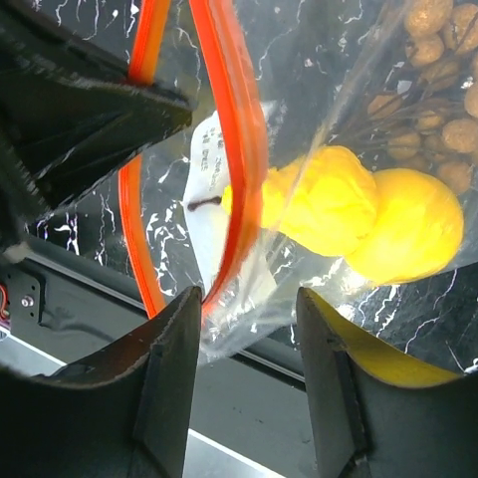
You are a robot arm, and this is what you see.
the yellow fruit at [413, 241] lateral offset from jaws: Right: 4 inches
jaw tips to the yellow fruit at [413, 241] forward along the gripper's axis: 3 inches
